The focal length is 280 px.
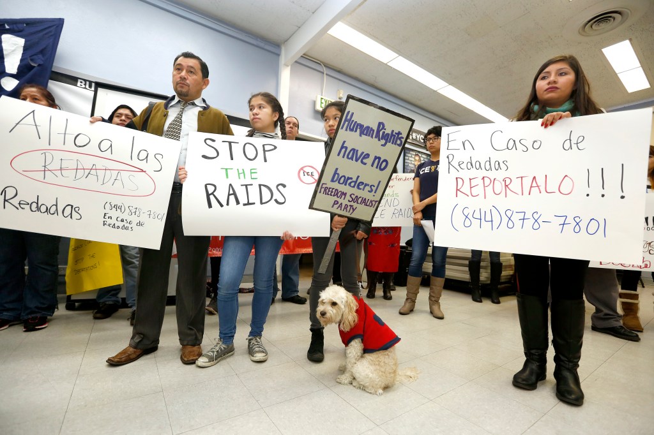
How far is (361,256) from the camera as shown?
3791mm

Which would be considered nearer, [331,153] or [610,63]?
[331,153]

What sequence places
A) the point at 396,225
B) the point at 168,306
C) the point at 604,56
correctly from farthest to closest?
1. the point at 604,56
2. the point at 396,225
3. the point at 168,306

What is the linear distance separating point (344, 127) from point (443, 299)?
2.78 meters

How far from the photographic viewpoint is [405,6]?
350 cm

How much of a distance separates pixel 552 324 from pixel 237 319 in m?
1.98

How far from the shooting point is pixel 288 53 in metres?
4.07

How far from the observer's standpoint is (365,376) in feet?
4.01

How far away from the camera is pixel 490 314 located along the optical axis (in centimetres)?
269

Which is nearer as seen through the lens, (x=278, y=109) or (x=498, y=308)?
(x=278, y=109)

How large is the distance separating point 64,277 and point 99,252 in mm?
1108

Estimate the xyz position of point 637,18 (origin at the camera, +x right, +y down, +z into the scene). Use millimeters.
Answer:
(3897, -2495, 3559)

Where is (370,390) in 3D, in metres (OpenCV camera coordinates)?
(0.19, 0.75, 1.23)

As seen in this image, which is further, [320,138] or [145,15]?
[320,138]

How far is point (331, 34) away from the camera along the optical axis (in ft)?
13.3

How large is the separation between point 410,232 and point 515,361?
4603 mm

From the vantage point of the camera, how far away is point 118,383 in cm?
125

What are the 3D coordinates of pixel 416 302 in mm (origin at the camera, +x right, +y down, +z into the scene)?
(976, 928, 3088)

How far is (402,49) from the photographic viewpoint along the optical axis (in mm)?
4328

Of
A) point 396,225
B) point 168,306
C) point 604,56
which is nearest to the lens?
point 168,306

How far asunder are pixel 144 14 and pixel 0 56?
142 centimetres

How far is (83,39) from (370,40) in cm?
351

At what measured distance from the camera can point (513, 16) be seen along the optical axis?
11.6ft
